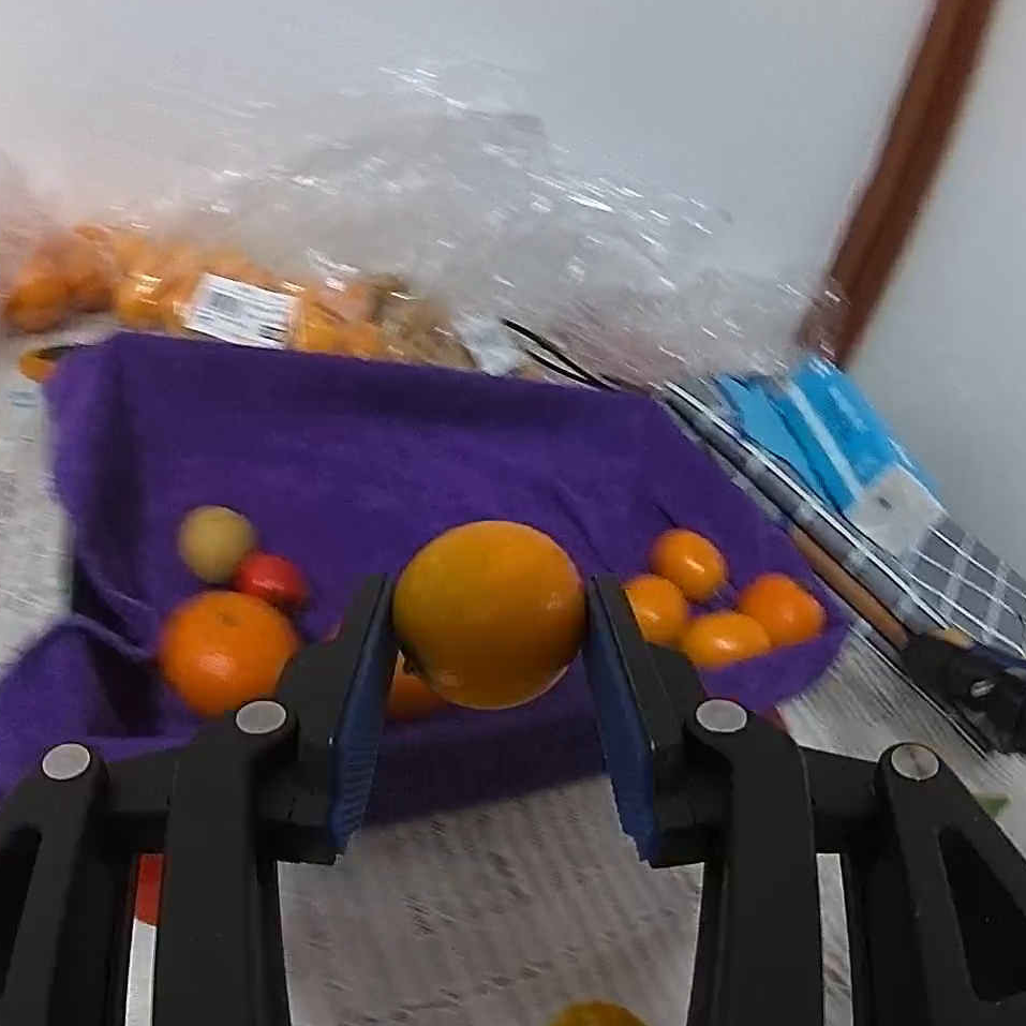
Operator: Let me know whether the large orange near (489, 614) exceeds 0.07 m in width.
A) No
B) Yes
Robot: A
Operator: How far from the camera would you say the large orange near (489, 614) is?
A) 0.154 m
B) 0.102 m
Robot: B
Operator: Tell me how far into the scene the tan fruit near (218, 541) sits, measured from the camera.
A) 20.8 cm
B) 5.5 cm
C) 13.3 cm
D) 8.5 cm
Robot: A
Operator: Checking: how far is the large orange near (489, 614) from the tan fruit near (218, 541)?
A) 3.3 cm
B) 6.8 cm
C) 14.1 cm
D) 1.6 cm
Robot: C
